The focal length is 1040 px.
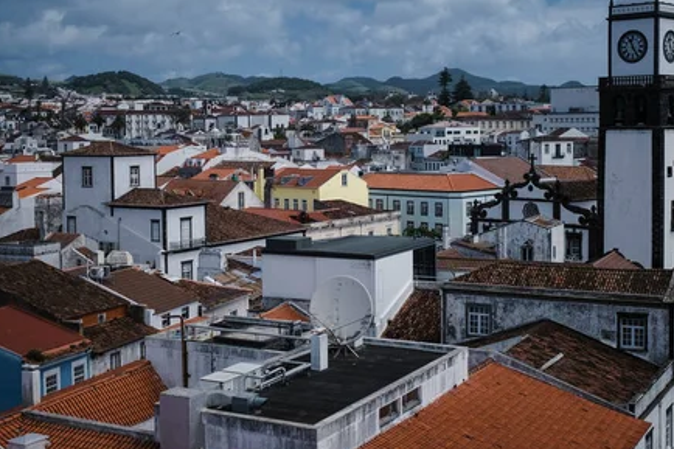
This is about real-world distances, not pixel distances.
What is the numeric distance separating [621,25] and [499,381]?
28946mm

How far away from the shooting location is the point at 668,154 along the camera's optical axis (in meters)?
44.1

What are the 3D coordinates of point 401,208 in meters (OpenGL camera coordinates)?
(4.50, 1.08, -72.56)

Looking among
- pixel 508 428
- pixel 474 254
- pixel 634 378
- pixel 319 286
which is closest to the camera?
pixel 508 428

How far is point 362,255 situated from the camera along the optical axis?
87.4ft

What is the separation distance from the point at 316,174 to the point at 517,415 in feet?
175

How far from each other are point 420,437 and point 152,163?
1377 inches

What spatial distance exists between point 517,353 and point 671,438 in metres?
4.54

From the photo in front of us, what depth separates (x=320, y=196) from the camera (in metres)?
68.6

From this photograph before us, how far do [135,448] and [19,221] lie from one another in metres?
42.4

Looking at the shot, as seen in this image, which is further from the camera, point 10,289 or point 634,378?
point 10,289

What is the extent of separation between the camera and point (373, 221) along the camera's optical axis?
59802 millimetres

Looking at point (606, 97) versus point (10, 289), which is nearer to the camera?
point (10, 289)

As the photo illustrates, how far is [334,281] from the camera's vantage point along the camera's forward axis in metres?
25.8

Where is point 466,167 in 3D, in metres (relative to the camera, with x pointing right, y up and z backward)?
(9.61, 4.26, -76.85)

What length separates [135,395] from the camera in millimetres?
20257

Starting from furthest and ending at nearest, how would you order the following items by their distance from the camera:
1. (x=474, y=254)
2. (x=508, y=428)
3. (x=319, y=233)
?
(x=319, y=233), (x=474, y=254), (x=508, y=428)

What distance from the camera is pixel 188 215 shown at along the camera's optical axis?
150ft

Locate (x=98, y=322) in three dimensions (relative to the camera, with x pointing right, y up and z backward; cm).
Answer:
(-647, -265, -2842)

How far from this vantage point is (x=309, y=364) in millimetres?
18482

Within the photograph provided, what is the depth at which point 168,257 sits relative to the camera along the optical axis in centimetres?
4469

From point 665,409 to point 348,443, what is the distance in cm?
990

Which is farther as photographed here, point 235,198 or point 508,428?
point 235,198
